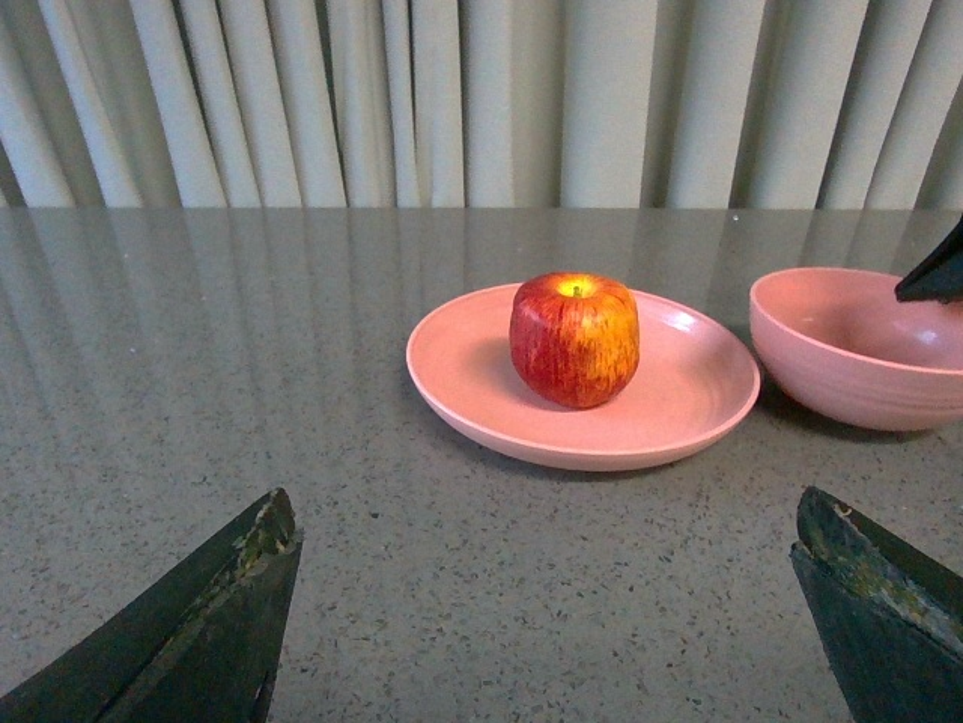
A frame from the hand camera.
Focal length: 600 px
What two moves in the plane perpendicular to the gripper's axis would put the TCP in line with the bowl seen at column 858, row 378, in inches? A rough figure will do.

right: 7in; down: 3in

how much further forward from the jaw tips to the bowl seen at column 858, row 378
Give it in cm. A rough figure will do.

17cm

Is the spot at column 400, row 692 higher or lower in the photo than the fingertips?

lower

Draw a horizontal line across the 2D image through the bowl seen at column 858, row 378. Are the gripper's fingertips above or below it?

below

